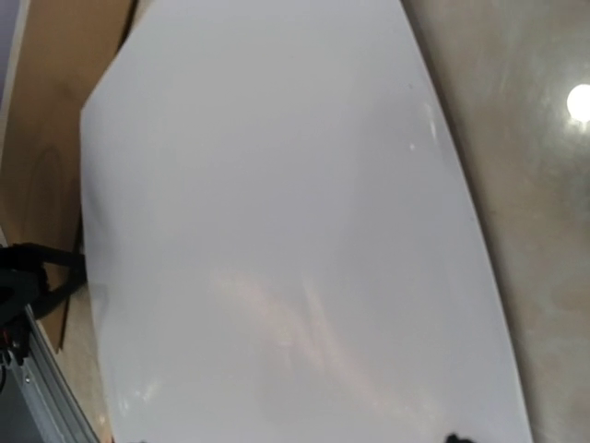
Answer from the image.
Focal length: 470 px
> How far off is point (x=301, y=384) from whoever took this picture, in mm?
approx. 220 mm
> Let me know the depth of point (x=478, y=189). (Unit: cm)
approx. 16.0 cm
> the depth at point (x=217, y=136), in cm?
approx. 26.0 cm
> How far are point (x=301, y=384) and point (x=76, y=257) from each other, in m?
approx. 0.243 m
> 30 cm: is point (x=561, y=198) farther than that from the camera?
no
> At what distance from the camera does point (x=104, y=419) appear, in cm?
approx. 38.3 cm
